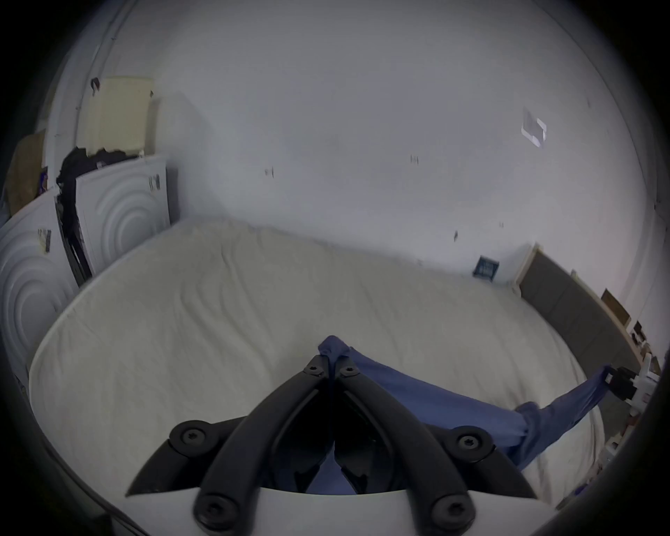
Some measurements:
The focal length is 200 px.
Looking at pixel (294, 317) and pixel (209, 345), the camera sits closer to pixel (209, 345).
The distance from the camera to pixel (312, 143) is 756 millimeters.
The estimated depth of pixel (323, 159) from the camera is 790 millimeters.
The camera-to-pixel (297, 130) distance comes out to 731 millimeters.
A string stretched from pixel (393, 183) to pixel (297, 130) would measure 491 millimeters.
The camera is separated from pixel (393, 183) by 812 millimeters.
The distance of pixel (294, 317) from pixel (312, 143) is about 729 millimeters.
